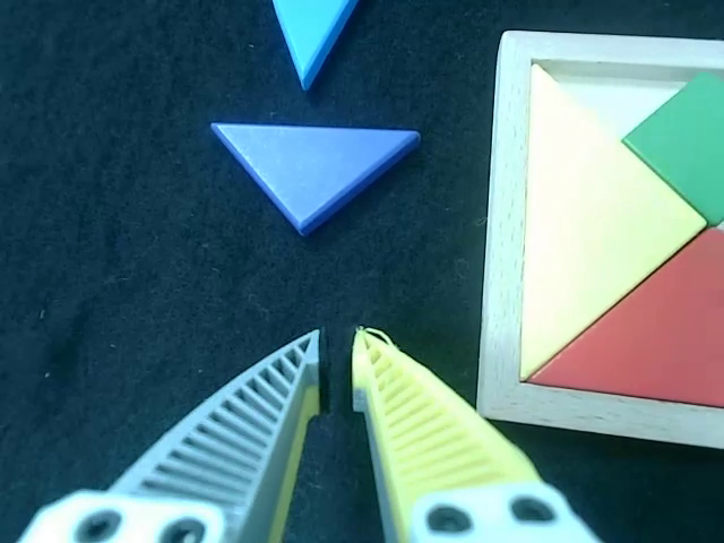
Q1. So how far away from us is the large yellow triangle at pixel <589, 214> in this picture?
A) 10.9 inches
B) 5.8 inches
C) 3.1 inches
D) 20.4 inches
A1. B)

Q2. Straight-line distance, the large yellow triangle at pixel <589, 214> to the square wooden tray at pixel <494, 226>?
A) 1.1 inches
B) 1.9 inches
A2. A)

Q3. depth of the blue triangle at pixel <311, 169>
A) 6.1 inches
B) 13.2 inches
A3. A)

Q4. Estimate depth: the green square at pixel <689, 140>.
A) 5.9 inches
B) 9.6 inches
A4. A)

Q5. Can you estimate how far the light-blue triangle at pixel <311, 34> is from the black bench at pixel <112, 283>?
A) 4.0 inches
B) 2.5 inches
C) 10.5 inches
D) 6.5 inches
A5. A)

